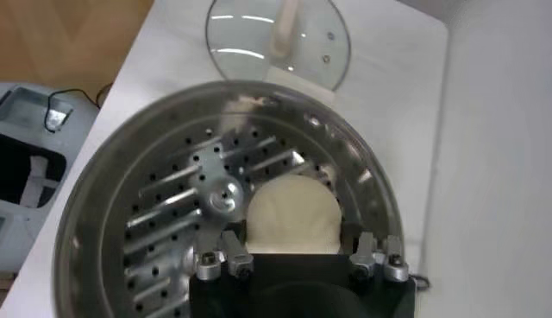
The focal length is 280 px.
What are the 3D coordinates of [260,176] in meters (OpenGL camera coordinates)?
(-0.021, -0.019, -0.328)

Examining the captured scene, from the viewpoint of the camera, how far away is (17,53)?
3.755 ft

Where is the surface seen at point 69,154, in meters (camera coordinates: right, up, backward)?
(-0.651, 0.019, -0.869)

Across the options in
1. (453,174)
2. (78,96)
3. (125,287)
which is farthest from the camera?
(78,96)

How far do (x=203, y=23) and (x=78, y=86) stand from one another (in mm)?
935

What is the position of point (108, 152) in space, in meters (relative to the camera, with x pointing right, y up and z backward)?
(-0.146, 0.007, -0.240)

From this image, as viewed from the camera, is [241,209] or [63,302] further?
[241,209]

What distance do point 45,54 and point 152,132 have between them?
50.67 inches

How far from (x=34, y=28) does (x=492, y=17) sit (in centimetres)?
159.7

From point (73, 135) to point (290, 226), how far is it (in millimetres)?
960

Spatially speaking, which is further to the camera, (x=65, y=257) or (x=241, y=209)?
(x=241, y=209)

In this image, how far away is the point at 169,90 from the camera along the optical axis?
18.96 inches

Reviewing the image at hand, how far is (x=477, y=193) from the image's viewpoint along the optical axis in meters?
0.442

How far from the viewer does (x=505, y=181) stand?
40.2 centimetres

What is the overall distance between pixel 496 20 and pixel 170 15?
59.8 cm

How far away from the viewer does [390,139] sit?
0.544m

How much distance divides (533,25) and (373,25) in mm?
261

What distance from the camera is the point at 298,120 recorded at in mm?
317

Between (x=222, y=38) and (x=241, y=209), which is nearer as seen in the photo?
(x=241, y=209)

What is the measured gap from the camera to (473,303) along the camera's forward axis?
38.5cm

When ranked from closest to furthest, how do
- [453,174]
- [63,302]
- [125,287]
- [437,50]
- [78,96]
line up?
[63,302]
[125,287]
[453,174]
[437,50]
[78,96]

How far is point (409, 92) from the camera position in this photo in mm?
577

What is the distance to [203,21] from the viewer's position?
521mm
